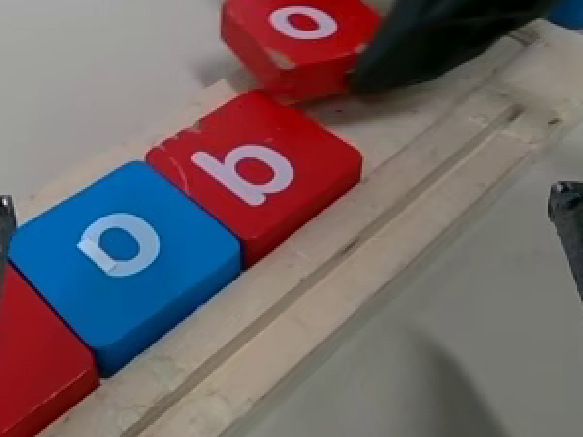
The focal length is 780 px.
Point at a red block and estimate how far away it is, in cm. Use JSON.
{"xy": [259, 164], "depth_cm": 14.7}
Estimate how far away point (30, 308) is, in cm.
12.5
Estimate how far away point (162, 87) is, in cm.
17.9
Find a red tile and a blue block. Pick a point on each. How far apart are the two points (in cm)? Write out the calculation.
Red tile: at (44, 374), depth ≈ 11.7 cm
Blue block: at (127, 256), depth ≈ 13.2 cm
Gap in the image plane ≈ 2.0 cm
Depth gap = 13.2 - 11.7 = 1.5 cm
Straight-line distance = √(gap in the image plane² + depth gap²) = √(2.0² + 1.5²) = 2.5 cm
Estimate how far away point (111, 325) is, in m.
0.123
